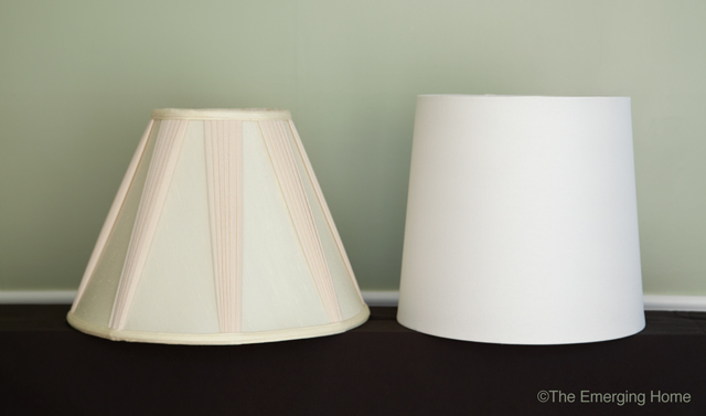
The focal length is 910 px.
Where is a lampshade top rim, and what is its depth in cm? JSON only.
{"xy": [523, 96], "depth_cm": 105.5}
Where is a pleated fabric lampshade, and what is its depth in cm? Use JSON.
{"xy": [217, 240], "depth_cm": 107.4}
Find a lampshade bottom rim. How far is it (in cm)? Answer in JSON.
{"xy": [218, 336], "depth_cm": 106.0}
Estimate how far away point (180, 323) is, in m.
1.064
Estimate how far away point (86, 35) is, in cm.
130.7
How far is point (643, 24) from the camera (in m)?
1.296
